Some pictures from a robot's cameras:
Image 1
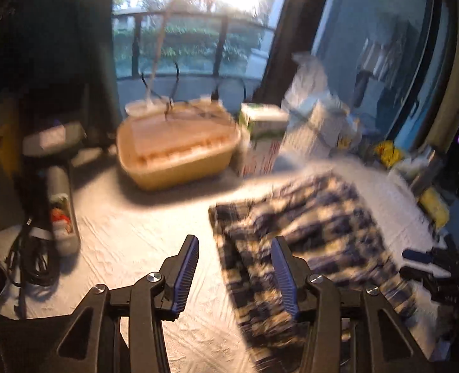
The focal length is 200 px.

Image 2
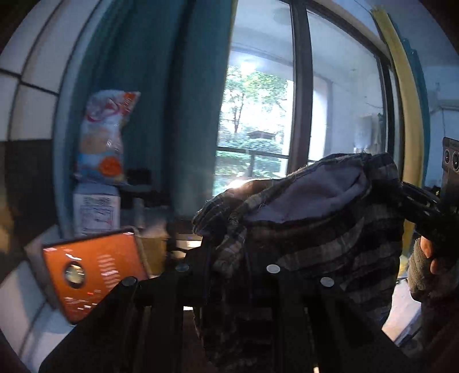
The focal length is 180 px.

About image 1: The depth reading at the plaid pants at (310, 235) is 9 inches.
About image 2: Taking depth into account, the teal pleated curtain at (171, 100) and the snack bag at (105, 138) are 9 inches apart.
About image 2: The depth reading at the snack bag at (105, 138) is 15 inches.
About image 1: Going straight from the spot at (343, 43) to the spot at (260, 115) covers 83 inches.
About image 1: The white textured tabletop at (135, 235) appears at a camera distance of 8 inches.
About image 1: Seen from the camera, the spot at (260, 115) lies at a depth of 10 inches.
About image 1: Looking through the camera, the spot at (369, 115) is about 55 inches away.
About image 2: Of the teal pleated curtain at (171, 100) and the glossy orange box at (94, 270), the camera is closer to the glossy orange box.
